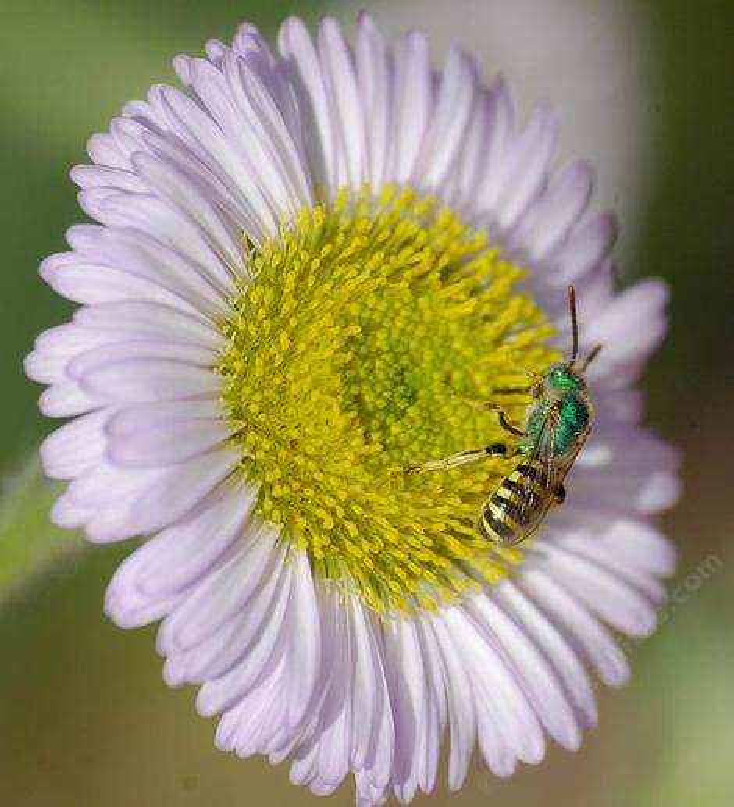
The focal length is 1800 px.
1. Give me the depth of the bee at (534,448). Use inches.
That's 3.2 in.
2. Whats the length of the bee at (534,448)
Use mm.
It's 12 mm long.
